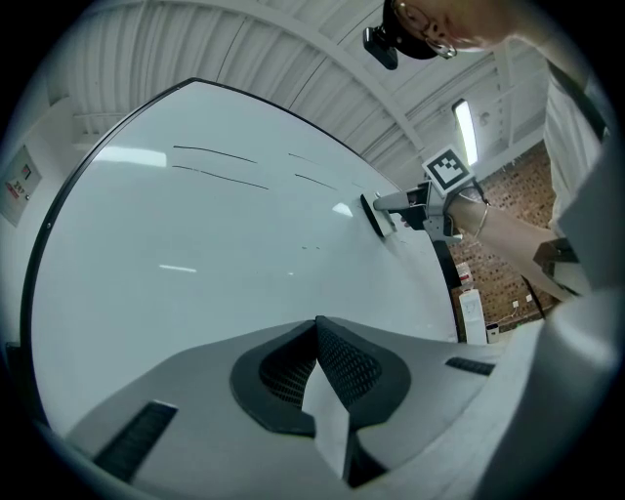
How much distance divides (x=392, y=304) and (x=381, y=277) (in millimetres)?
52

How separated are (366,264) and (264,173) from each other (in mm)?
213

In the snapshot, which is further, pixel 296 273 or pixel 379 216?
pixel 379 216

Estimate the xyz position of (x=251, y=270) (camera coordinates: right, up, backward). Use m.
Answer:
(-0.057, -0.020, -0.130)

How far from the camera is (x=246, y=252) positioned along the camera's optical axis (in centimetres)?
13.3

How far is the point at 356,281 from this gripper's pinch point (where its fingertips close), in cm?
11.2

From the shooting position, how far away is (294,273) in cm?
15.5

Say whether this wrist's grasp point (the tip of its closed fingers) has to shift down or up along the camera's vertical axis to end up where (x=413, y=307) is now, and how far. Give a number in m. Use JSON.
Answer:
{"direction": "down", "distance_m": 0.079}

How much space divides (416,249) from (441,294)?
0.887 ft

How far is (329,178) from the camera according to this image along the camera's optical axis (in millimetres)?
287

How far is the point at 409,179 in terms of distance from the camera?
6.683 ft

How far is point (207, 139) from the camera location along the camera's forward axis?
15.2cm

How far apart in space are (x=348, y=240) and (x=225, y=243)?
0.18 meters

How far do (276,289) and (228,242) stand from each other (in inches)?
2.52

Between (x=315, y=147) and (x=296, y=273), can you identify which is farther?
(x=315, y=147)

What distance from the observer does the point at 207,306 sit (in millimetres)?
97

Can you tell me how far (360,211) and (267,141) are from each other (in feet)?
0.76

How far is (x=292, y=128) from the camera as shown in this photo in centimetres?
30.2

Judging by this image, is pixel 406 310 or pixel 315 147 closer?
pixel 406 310

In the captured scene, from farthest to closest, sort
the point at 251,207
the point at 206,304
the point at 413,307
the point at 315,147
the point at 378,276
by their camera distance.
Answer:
1. the point at 315,147
2. the point at 413,307
3. the point at 378,276
4. the point at 251,207
5. the point at 206,304

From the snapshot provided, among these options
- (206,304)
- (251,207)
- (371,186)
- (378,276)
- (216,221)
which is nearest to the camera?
(206,304)

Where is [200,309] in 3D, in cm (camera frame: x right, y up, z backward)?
(-8.7, -4.6, -9.3)

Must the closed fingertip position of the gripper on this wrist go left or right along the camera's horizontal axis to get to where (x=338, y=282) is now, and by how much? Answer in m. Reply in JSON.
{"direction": "right", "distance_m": 0.024}

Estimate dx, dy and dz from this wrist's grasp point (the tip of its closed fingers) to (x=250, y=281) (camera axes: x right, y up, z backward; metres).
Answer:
(-0.064, 0.024, -0.015)

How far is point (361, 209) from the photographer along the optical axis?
31.2 cm

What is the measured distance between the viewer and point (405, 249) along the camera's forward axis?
38.7cm

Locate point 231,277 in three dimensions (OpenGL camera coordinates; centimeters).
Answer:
(-7.0, -2.5, -11.7)
